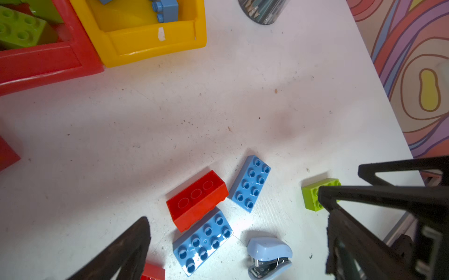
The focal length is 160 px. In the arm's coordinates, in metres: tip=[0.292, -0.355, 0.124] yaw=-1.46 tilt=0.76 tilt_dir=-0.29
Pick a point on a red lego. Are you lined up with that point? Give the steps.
Red lego: at (190, 204)
Going straight down, the gripper lands at: (198, 205)
Offset right in the picture ≈ -0.008 m
Offset up in the picture ≈ 0.001 m
Picture right, in the arm's axes = (cos(yaw), sin(yaw)) = (cos(-1.46), sin(-1.46)) = (0.111, -0.994)
Picture up, in the arm's axes = (-sin(yaw), cos(yaw)) = (0.994, 0.111)
Move = offset right × picture right + offset up × picture up = -0.008 × (0.111, -0.994) + 0.001 × (0.994, 0.111) = (0.000, 0.008) m
New position = tip + move = (0.292, -0.355) + (0.000, 0.008) = (0.292, -0.347) m
Distance to move = √(0.000² + 0.008²) = 0.008 m
Lined up (within 0.02 m)? 0.008 < 0.02, so yes
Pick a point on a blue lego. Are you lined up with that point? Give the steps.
Blue lego: at (194, 247)
Going straight down, the gripper lands at: (198, 205)
Offset right in the picture ≈ -0.001 m
Offset up in the picture ≈ -0.041 m
Picture right, in the arm's axes = (cos(yaw), sin(yaw)) = (cos(-1.46), sin(-1.46)) = (0.111, -0.994)
Picture up, in the arm's axes = (-sin(yaw), cos(yaw)) = (0.994, 0.111)
Move = offset right × picture right + offset up × picture up = -0.001 × (0.111, -0.994) + (-0.041) × (0.994, 0.111) = (-0.041, -0.004) m
New position = tip + move = (0.292, -0.355) + (-0.041, -0.004) = (0.251, -0.359) m
Distance to move = √((-0.041)² + (-0.004)²) = 0.041 m
Lined up (within 0.02 m)? 0.041 ≥ 0.02, so no
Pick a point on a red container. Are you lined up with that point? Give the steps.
Red container: at (44, 64)
Going straight down, the gripper lands at: (198, 205)
Offset right in the picture ≈ -0.141 m
Offset up in the picture ≈ 0.118 m
Picture right, in the arm's axes = (cos(yaw), sin(yaw)) = (cos(-1.46), sin(-1.46)) = (0.111, -0.994)
Picture up, in the arm's axes = (-sin(yaw), cos(yaw)) = (0.994, 0.111)
Move = offset right × picture right + offset up × picture up = -0.141 × (0.111, -0.994) + 0.118 × (0.994, 0.111) = (0.102, 0.153) m
New position = tip + move = (0.292, -0.355) + (0.102, 0.153) = (0.394, -0.202) m
Distance to move = √(0.102² + 0.153²) = 0.184 m
Lined up (within 0.02 m)? 0.184 ≥ 0.02, so no
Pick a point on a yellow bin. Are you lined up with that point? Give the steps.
Yellow bin: at (128, 36)
Going straight down, the gripper lands at: (198, 205)
Offset right in the picture ≈ -0.079 m
Offset up in the picture ≈ 0.158 m
Picture right, in the arm's axes = (cos(yaw), sin(yaw)) = (cos(-1.46), sin(-1.46)) = (0.111, -0.994)
Picture up, in the arm's axes = (-sin(yaw), cos(yaw)) = (0.994, 0.111)
Move = offset right × picture right + offset up × picture up = -0.079 × (0.111, -0.994) + 0.158 × (0.994, 0.111) = (0.148, 0.096) m
New position = tip + move = (0.292, -0.355) + (0.148, 0.096) = (0.440, -0.259) m
Distance to move = √(0.148² + 0.096²) = 0.176 m
Lined up (within 0.02 m)? 0.176 ≥ 0.02, so no
